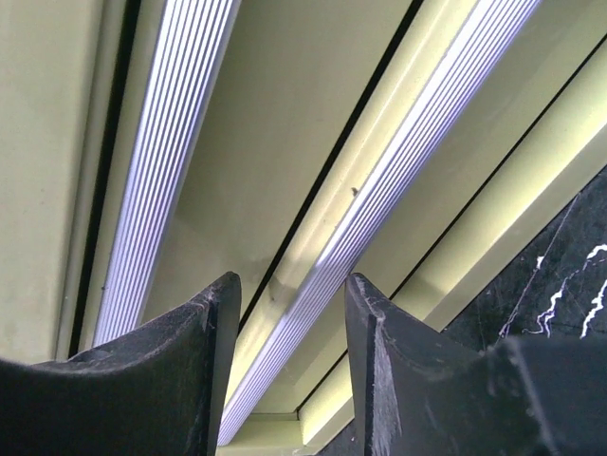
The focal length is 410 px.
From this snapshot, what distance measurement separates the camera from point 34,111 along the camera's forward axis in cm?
8.1

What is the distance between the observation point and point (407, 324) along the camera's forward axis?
3.66 inches

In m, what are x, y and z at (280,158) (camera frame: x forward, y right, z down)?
(0.123, -0.007, -0.021)

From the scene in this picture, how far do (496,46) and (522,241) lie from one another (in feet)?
0.253

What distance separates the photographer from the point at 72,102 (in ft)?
0.269

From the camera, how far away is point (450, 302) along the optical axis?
162mm

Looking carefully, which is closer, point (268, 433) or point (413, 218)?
point (413, 218)

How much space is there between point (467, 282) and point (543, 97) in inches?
2.71

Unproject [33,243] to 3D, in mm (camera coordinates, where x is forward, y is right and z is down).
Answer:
(99, -64, 4)

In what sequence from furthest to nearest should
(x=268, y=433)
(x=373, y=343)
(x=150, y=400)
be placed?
(x=268, y=433)
(x=373, y=343)
(x=150, y=400)

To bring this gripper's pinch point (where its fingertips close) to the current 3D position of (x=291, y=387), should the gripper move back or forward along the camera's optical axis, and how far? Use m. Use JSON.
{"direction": "forward", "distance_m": 0.077}

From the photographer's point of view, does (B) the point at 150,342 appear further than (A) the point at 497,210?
No

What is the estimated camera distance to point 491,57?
0.095 metres

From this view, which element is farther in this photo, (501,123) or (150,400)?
(501,123)

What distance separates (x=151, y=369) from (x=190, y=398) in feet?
0.076

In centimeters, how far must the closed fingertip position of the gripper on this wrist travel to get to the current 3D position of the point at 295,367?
8.3

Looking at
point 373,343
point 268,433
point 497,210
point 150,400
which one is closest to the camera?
point 150,400

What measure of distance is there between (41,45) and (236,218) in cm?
7.1

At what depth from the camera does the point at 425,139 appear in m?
0.108

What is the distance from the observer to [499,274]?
0.160 meters

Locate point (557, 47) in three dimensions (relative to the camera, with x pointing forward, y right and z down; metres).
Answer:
(0.117, 0.074, -0.052)

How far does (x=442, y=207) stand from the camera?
15.2 cm

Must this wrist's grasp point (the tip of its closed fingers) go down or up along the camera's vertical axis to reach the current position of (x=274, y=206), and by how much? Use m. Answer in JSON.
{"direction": "up", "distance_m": 0.026}

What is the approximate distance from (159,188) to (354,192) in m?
0.054

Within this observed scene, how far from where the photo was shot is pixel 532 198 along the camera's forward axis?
0.436 ft

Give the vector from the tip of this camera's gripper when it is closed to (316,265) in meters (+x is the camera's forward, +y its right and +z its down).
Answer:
(-0.013, 0.009, -0.007)

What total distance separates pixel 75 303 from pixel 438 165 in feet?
0.405
